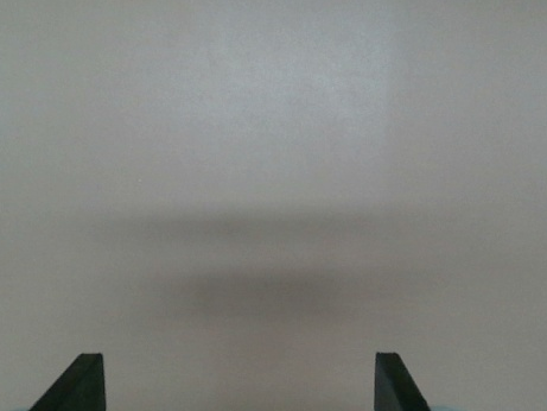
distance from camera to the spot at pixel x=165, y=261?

about 0.52 metres

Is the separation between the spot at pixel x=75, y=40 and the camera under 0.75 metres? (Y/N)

Y

